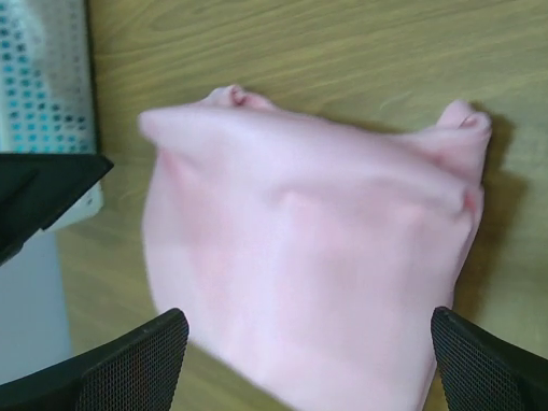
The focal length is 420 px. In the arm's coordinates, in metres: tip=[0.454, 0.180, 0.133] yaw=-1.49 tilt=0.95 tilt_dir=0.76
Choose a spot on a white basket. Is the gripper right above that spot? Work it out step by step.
White basket: pixel (34, 38)
Spot straight below the gripper: (421, 276)
Offset right in the image: about -0.405 m
Offset up in the image: about 0.189 m
Image right, in the arm's axes = (cos(yaw), sin(yaw)) = (cos(-1.49), sin(-1.49)) = (0.081, -0.997)
Image up, in the arm's axes = (-sin(yaw), cos(yaw)) = (0.997, 0.081)
Move = offset right * image right + offset up * image up = -0.405 * (0.081, -0.997) + 0.189 * (0.997, 0.081) = (0.156, 0.419) m
Target = tip + move = (0.454, 0.180) + (0.156, 0.419) = (0.610, 0.599) m
Distance to move = sqrt(0.156^2 + 0.419^2) = 0.447 m
Lined up (within 0.02 m)? 0.447 >= 0.02, so no
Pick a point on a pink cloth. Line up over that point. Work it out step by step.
Pink cloth: pixel (307, 239)
Spot straight below the gripper: (421, 276)
Offset right in the image: about -0.074 m
Offset up in the image: about 0.013 m
Image right, in the arm's axes = (cos(yaw), sin(yaw)) = (cos(-1.49), sin(-1.49)) = (0.081, -0.997)
Image up, in the arm's axes = (-sin(yaw), cos(yaw)) = (0.997, 0.081)
Move = offset right * image right + offset up * image up = -0.074 * (0.081, -0.997) + 0.013 * (0.997, 0.081) = (0.007, 0.075) m
Target = tip + move = (0.454, 0.180) + (0.007, 0.075) = (0.461, 0.255) m
Distance to move = sqrt(0.007^2 + 0.075^2) = 0.075 m
Already lined up (within 0.02 m)? 0.075 >= 0.02, so no
